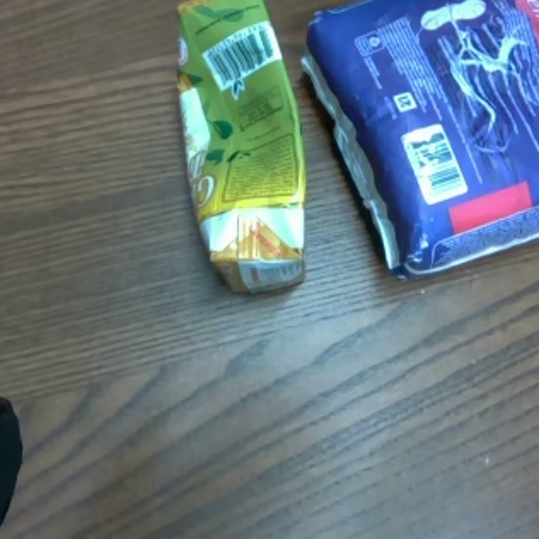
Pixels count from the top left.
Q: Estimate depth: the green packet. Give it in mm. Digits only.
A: 240
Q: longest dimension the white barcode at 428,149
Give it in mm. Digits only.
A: 33
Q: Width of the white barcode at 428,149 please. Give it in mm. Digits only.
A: 19
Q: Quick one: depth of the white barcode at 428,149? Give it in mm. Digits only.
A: 236
